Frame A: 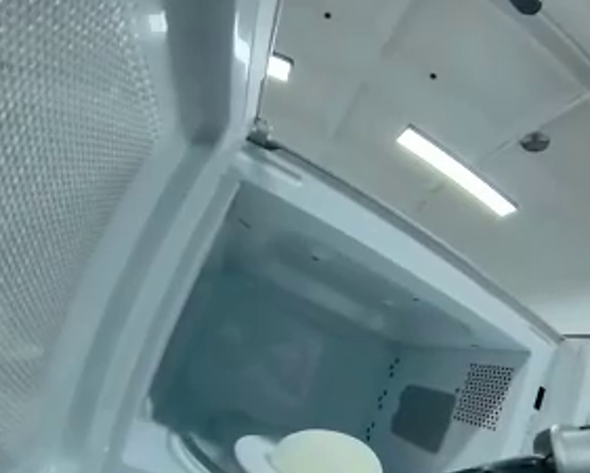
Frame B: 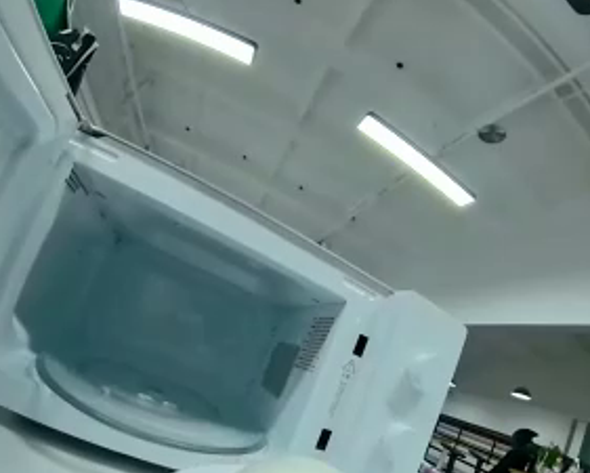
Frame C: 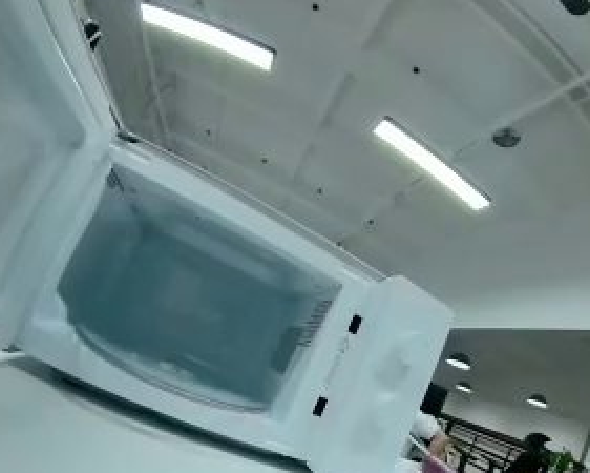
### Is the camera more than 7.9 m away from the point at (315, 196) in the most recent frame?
no

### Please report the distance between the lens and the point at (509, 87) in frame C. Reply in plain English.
Estimated at 2.508 m.

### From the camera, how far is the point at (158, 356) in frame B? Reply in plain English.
Estimated at 0.452 m.

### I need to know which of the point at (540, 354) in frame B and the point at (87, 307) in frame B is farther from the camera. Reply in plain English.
Probably the point at (540, 354) in frame B.

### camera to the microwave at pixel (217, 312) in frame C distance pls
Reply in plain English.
0.548 m, roughly.

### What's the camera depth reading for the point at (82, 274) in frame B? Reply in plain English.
Roughly 0.418 m from the viewpoint.

